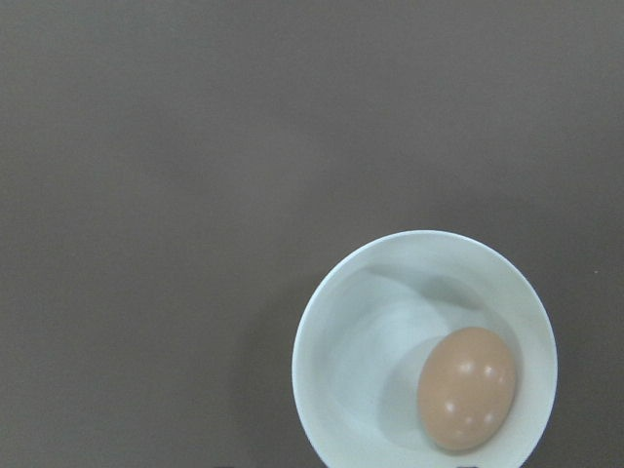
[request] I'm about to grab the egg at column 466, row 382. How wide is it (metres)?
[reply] 0.045
